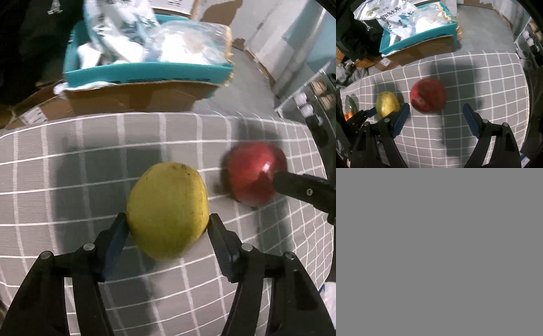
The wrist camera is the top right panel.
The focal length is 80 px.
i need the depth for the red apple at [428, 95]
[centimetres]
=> ~12.3 cm
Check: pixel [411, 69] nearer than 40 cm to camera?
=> Yes
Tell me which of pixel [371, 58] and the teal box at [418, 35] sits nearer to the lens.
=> The teal box at [418, 35]
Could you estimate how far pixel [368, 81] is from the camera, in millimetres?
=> ~214 mm
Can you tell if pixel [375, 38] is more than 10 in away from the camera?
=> Yes
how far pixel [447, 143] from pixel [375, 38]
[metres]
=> ~0.655 m
